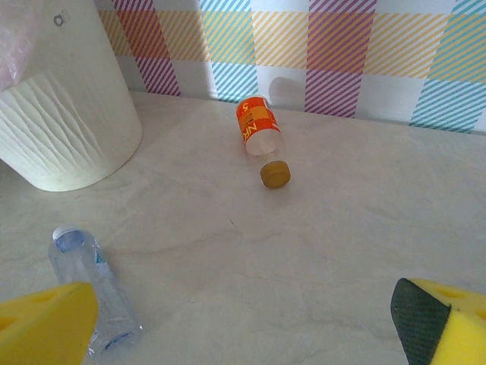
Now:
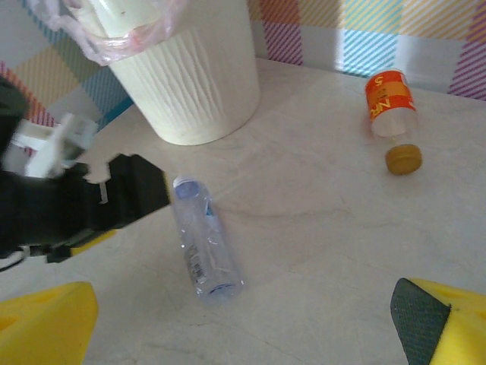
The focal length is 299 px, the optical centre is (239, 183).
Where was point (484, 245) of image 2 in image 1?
[345, 237]
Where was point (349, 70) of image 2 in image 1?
[223, 97]
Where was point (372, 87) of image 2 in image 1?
[241, 113]
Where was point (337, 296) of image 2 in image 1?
[236, 315]
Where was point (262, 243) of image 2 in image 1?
[158, 280]
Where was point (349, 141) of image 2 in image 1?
[230, 163]
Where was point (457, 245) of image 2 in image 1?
[327, 242]
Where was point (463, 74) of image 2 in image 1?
[312, 95]
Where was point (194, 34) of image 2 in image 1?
[50, 77]
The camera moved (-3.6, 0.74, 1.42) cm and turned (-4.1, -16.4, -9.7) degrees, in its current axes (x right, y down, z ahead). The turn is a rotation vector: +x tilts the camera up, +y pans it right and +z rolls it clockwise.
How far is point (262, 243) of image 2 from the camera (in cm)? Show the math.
Same point in image 1: (158, 280)
Lens distortion: small
Corrected for the turn = (158, 280) rotated by (4.1, 16.4, 9.7) degrees = (233, 246)
Disparity in x = 233 - 262 = -29 px
Pixels from centre = 233 - 239 = -6 px
Depth = (focal length * move right - pixels from centre * move ahead) / disparity = (299 * (-3.6) - (-6) * 1.42) / (-29) = (-1076.4 - (-8.52)) / (-29) = -1067.88 / (-29) = 36.8 cm
